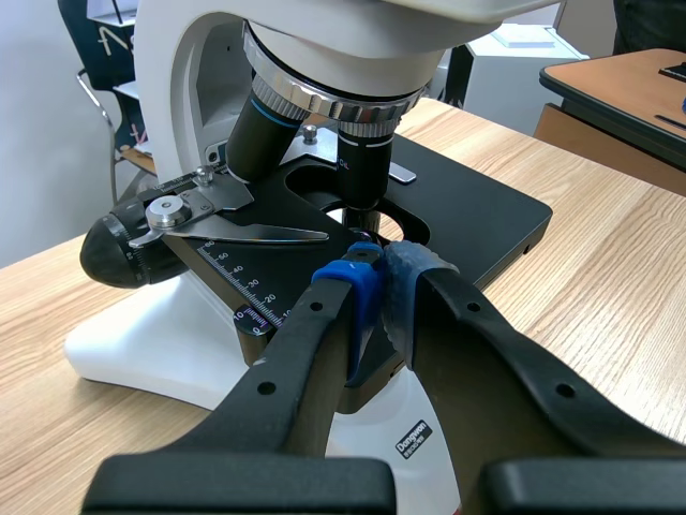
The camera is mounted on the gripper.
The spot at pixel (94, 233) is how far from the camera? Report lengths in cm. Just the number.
23.7
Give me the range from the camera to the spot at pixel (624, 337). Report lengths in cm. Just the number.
37.4
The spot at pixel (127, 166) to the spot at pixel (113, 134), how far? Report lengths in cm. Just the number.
20.2
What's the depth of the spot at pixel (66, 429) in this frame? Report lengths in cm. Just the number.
29.4
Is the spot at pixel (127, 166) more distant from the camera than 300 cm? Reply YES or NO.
NO
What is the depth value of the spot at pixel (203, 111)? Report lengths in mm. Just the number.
219
